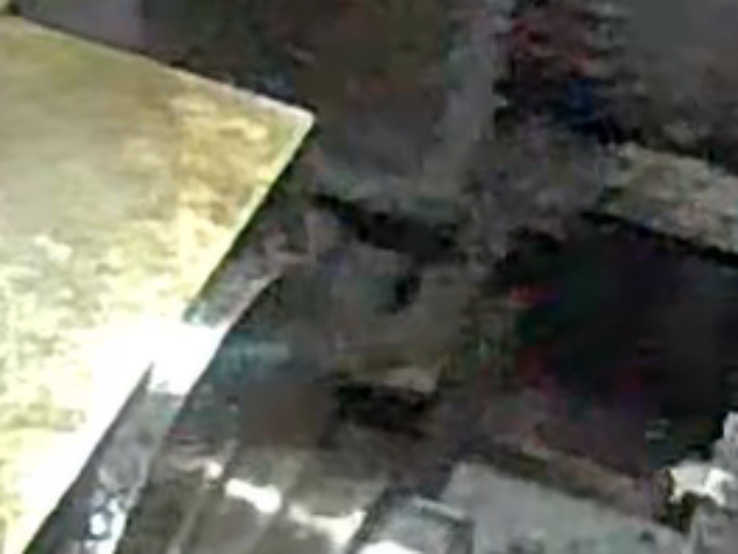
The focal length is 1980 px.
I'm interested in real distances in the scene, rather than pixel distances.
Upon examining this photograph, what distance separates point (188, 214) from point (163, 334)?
0.032 meters

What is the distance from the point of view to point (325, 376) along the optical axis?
0.651 metres

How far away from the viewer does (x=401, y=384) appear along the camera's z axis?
667 mm

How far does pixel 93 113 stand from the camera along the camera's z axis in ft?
1.447

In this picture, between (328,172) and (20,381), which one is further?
(328,172)

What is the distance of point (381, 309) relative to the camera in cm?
67.4

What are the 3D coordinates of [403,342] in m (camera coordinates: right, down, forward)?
(0.012, 0.022, 0.679)

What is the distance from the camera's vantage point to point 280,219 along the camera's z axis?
43.4cm

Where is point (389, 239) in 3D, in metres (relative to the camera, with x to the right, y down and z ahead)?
(0.007, -0.013, 0.663)

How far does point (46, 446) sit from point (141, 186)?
7.2 centimetres

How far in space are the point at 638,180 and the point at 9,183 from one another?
1.607ft

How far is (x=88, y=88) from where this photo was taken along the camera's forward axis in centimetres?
44.6

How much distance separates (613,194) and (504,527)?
0.307 metres

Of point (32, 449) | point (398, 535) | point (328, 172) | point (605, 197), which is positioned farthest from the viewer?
point (605, 197)

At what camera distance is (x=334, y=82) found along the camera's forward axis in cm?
64.5

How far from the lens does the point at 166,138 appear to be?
438 millimetres

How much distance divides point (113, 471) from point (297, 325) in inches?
10.39

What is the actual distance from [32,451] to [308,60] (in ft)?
0.952

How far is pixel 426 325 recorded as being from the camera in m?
0.686

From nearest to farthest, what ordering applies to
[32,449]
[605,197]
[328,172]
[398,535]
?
1. [32,449]
2. [398,535]
3. [328,172]
4. [605,197]

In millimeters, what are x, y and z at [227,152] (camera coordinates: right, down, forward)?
(-31, -28, 438)

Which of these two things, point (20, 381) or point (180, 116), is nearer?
point (20, 381)

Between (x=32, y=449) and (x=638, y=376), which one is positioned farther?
(x=638, y=376)
